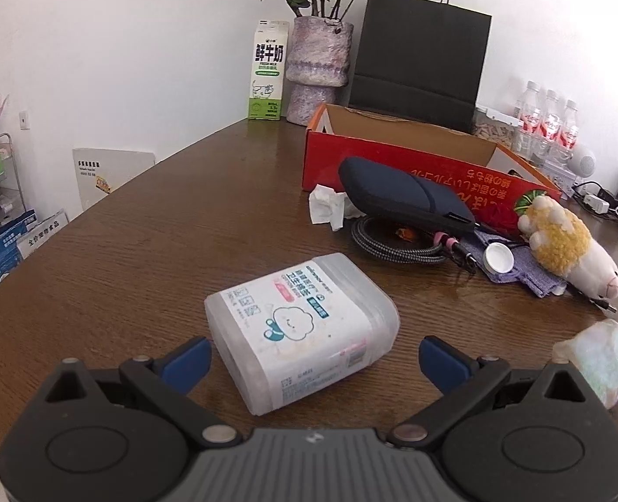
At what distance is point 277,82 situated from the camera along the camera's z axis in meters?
0.640

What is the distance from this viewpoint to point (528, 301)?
240mm

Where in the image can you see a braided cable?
[389, 245]

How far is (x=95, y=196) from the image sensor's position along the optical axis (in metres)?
1.037

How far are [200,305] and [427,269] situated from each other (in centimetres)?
18.3

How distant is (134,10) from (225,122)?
19.60 inches

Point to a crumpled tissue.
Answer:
(330,206)

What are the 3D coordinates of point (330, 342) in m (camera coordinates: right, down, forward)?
(0.009, 0.040, 0.139)

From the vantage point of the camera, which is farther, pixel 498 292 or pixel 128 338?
pixel 498 292

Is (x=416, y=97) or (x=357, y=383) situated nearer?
(x=357, y=383)

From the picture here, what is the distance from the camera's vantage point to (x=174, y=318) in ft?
0.631

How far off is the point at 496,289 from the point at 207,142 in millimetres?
474

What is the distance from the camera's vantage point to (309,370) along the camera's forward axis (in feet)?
0.442

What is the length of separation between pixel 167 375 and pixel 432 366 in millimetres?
102

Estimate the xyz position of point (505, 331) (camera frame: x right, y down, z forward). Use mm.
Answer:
(148, 60, 208)

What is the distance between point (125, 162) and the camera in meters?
0.937

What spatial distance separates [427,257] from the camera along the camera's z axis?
0.245 metres

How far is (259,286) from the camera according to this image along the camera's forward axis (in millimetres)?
163

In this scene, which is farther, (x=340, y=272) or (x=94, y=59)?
(x=94, y=59)

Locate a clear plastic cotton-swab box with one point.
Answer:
(303, 320)
